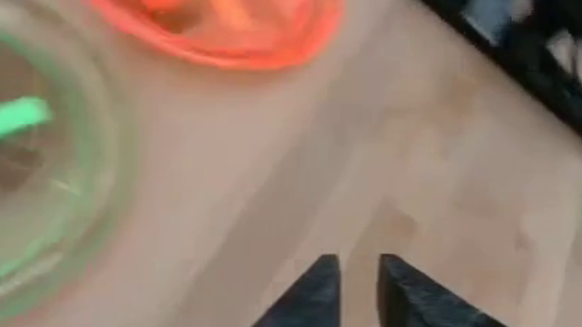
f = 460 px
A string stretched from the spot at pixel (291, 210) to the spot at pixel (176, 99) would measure 13.3 cm.
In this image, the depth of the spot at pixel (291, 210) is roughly 39.0 cm.
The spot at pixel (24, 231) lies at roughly 30.0 cm from the camera.
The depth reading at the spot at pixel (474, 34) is 58.1 cm.
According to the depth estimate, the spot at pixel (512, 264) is 45.3 cm from the camera.
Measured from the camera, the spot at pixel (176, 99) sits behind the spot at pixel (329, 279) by 30.6 cm.
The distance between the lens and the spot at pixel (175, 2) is 25.5 cm.
